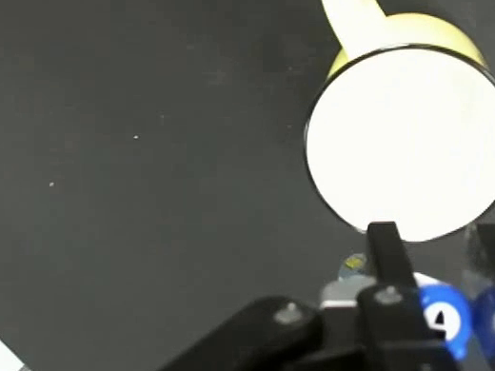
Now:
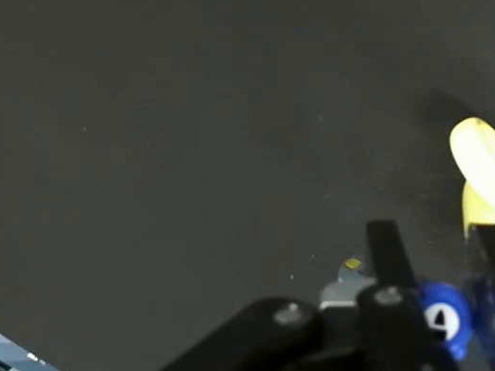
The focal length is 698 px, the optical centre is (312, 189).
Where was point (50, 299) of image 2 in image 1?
out of view
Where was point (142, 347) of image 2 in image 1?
out of view
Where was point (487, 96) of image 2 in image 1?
out of view
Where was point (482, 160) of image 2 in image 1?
[349, 4]
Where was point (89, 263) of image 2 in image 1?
out of view
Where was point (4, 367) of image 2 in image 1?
out of view
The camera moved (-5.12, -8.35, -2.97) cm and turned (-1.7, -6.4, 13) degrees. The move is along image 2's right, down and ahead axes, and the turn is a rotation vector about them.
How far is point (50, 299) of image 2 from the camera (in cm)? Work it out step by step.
Same point in image 1: out of view, so can't triangulate
Depth by eye ≈ 49.6 cm
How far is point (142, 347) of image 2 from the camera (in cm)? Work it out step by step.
Same point in image 1: out of view, so can't triangulate
Depth by eye ≈ 50.9 cm
